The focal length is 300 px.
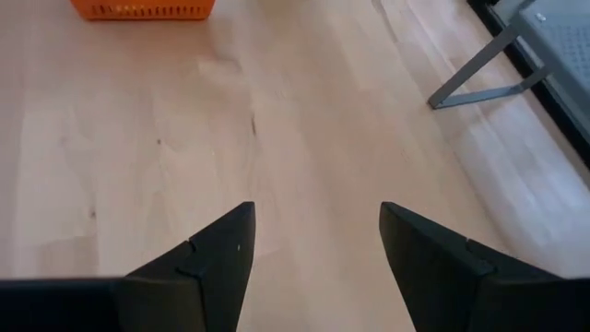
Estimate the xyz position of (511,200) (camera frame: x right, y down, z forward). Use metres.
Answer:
(0.263, 0.043, 0.358)

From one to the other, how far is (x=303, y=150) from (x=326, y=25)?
0.207 meters

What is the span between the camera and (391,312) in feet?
0.832

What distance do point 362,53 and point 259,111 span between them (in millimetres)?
185

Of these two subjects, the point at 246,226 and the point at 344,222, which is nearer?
the point at 246,226

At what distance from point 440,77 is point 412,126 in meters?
0.123

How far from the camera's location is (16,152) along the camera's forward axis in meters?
0.224

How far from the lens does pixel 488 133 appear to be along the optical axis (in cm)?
40.4

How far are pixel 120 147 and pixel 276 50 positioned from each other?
203mm

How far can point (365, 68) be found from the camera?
1.272 ft

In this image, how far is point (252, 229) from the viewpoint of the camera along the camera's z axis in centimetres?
9.3

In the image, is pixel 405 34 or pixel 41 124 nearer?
pixel 41 124

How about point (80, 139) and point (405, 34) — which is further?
point (405, 34)

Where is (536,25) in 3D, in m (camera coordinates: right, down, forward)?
(0.223, -0.128, 0.272)

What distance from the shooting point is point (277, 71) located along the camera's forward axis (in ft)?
1.114

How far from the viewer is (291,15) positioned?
393 millimetres

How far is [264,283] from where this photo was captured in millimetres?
234

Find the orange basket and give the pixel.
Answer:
(143, 9)
